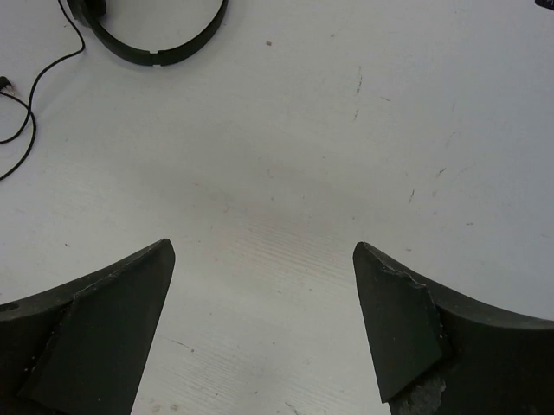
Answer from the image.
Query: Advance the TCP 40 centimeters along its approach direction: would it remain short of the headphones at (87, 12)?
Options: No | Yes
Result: No
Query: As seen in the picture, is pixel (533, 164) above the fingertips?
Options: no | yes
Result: yes
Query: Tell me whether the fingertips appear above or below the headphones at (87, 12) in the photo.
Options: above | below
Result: below
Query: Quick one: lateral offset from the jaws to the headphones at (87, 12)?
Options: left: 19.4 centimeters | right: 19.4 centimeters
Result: left: 19.4 centimeters
